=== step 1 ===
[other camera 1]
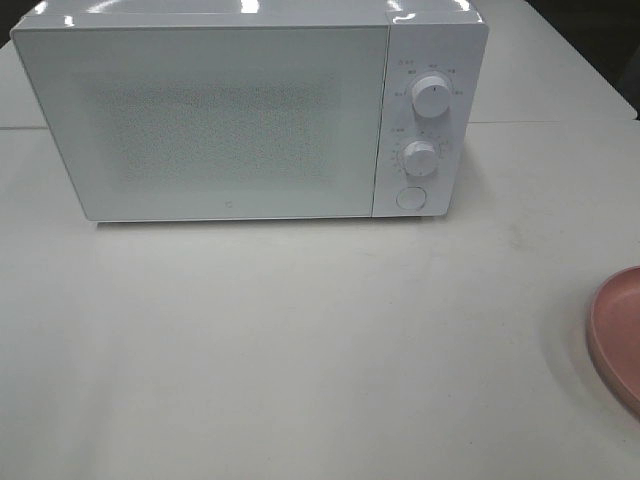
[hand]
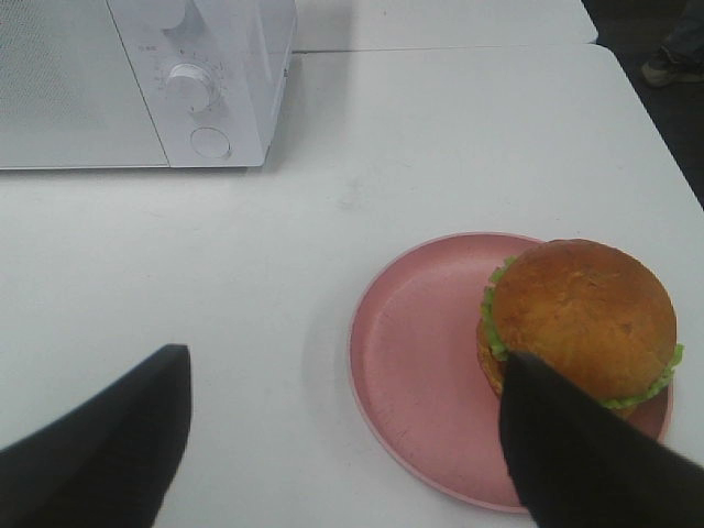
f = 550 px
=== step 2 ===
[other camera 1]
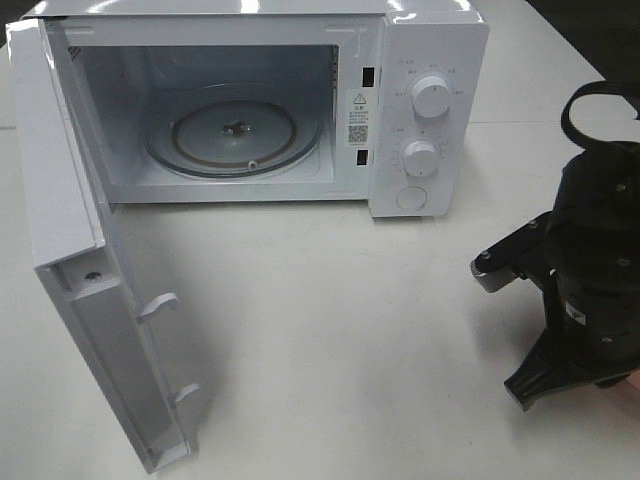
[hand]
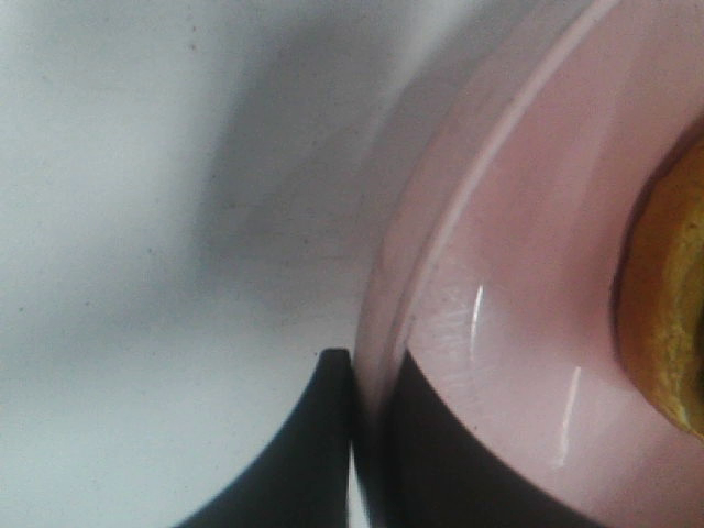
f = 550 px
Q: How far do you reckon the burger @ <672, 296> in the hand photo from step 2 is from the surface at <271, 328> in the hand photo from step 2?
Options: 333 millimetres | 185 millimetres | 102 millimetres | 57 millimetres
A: 102 millimetres
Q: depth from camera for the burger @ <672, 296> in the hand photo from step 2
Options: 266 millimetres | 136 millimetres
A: 136 millimetres
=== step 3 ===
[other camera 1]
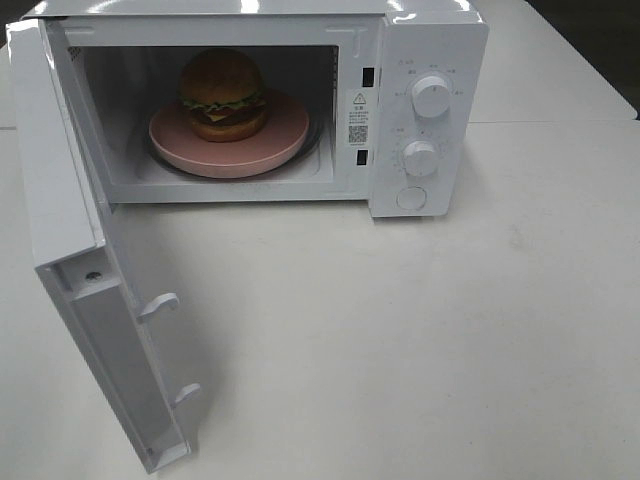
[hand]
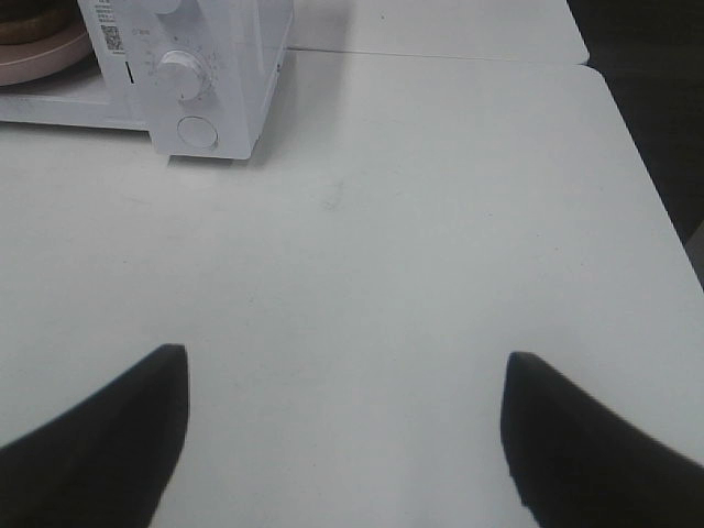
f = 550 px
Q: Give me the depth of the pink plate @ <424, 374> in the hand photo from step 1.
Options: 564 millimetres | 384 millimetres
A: 384 millimetres
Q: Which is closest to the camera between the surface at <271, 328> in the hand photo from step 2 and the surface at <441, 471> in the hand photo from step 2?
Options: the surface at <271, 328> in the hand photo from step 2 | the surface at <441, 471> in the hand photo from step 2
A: the surface at <441, 471> in the hand photo from step 2
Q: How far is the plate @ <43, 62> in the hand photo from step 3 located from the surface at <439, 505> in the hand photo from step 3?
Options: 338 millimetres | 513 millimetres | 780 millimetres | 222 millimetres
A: 513 millimetres
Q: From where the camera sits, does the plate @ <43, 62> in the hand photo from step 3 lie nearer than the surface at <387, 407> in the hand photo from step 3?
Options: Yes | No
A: No
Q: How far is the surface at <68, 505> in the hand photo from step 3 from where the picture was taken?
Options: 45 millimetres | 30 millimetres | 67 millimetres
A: 67 millimetres
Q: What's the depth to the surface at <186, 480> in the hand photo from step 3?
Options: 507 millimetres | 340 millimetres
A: 340 millimetres
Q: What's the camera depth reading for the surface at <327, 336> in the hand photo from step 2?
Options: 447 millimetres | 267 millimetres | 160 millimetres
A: 160 millimetres
